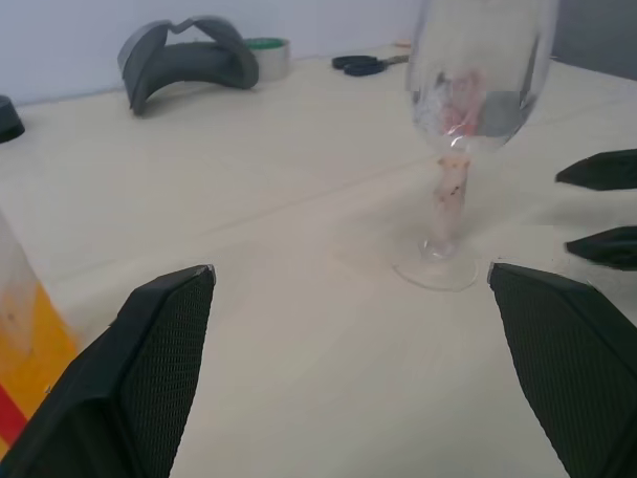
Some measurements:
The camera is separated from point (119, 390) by 5.7 cm.
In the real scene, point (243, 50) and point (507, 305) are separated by 50.1 cm, point to point.
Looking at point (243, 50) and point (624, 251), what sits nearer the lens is point (624, 251).
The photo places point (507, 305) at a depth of 9.5 cm.
